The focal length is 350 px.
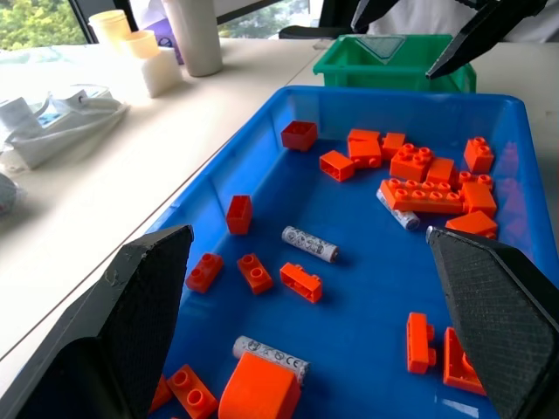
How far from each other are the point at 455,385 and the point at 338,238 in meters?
0.128

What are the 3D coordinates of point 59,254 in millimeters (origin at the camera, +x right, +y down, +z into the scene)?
(-202, 39, 313)

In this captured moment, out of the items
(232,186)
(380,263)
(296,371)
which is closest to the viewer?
(296,371)

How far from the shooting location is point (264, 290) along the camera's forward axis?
9.68 inches

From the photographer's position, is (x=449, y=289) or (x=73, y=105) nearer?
(x=449, y=289)

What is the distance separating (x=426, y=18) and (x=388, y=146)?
0.513 metres

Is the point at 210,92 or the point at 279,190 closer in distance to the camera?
the point at 279,190

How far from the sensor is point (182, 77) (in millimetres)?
610

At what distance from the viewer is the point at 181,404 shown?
0.194 m

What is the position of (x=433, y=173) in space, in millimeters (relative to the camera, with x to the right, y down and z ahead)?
(133, -33, 297)

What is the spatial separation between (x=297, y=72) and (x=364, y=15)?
30.8 cm

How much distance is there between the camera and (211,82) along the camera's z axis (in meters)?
0.591

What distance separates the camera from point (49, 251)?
318mm

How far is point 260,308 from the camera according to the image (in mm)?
237

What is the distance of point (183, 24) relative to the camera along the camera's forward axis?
0.559 metres

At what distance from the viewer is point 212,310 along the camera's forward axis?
0.241 meters

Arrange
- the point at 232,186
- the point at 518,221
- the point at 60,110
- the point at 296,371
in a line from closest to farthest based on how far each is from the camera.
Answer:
the point at 296,371 → the point at 518,221 → the point at 232,186 → the point at 60,110

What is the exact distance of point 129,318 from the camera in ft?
0.209

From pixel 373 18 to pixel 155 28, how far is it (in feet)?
1.698

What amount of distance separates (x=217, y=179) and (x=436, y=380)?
202 millimetres

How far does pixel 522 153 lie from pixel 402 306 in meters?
0.146

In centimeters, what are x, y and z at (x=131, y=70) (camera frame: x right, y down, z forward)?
(-24.1, -23.0, 55.6)
